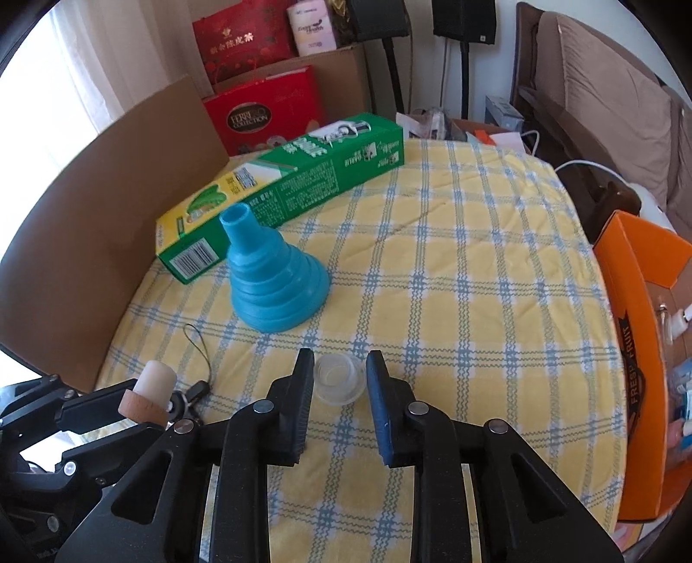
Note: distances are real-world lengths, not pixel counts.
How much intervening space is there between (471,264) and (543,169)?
18.3 centimetres

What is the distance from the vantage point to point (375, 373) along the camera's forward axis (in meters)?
0.099

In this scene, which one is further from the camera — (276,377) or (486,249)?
(486,249)

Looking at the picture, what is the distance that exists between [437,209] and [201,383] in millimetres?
209

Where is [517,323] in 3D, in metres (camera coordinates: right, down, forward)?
(0.105, 0.021, 0.131)

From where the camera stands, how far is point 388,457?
65mm

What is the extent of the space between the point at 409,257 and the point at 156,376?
163 millimetres

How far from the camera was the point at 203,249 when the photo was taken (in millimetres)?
187

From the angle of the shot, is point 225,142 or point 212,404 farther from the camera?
point 225,142

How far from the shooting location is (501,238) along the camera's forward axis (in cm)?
16.7

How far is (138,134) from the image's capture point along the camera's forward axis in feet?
0.557

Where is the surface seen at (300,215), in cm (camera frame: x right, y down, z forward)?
(-3.2, -5.9, 21.5)

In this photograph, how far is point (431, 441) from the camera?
0.061m

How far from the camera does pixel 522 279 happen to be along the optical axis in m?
0.146

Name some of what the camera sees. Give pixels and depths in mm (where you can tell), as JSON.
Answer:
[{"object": "yellow checked tablecloth", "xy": [454, 260], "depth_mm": 164}, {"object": "orange fruit box", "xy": [640, 347]}, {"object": "small clear plastic cup", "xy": [338, 378]}]

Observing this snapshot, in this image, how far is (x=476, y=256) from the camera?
6.39 inches

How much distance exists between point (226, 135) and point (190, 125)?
0.371m

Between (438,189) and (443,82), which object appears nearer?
(438,189)
